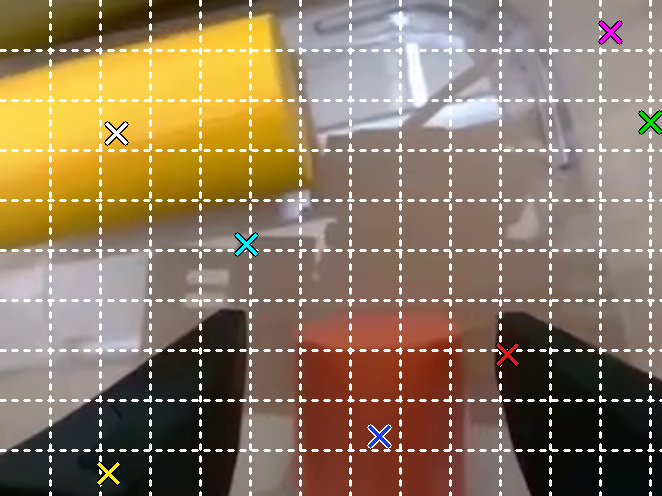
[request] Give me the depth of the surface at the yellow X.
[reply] That's 0.060 m.
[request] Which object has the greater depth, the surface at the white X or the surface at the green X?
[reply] The surface at the green X, by depth.
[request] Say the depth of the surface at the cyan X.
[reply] Somewhere near 0.127 m.
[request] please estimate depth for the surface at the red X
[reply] The surface at the red X sits about 0.103 m away.
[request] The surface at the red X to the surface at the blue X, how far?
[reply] ~0.023 m
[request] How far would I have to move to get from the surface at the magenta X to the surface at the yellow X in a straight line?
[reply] roughly 0.107 m
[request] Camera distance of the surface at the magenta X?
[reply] Maybe 0.119 m.
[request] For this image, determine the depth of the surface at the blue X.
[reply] Around 0.103 m.
